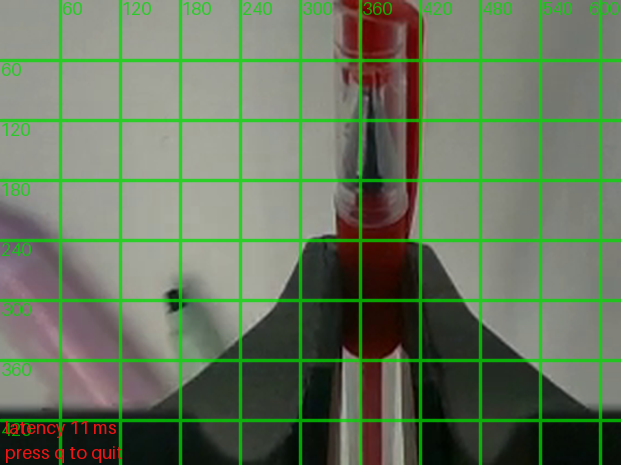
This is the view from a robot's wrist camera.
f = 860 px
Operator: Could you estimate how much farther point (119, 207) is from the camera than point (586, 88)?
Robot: Estimated 1.4 in.
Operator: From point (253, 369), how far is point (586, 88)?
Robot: I'd say 5.9 in.
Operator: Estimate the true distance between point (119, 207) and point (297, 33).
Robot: Close to 2.8 in.
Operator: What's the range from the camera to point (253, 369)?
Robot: Close to 3.5 in.
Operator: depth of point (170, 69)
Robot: Estimated at 9.0 in.
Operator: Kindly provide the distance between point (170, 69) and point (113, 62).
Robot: Straight line: 0.6 in.
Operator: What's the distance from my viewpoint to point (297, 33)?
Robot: Point (297, 33) sits about 8.6 in away.
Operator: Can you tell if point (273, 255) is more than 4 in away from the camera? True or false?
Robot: True
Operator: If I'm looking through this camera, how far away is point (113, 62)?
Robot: 9.1 in.
